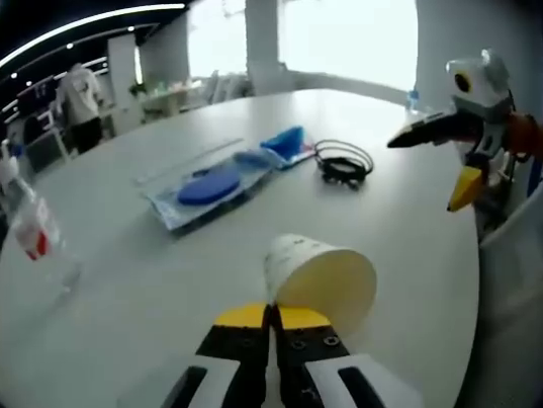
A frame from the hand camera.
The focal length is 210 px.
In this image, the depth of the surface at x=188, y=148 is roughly 50.0 cm.
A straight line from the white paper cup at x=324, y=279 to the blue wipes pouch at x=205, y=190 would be 24.4 cm long.
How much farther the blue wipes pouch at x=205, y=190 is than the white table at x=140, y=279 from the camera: 11.7 cm.
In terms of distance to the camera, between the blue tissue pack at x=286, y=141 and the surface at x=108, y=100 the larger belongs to the surface at x=108, y=100.
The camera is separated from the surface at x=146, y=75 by 454.2 cm.
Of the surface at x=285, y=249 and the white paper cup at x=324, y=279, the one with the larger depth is the surface at x=285, y=249.
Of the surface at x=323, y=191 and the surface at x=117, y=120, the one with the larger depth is the surface at x=117, y=120.
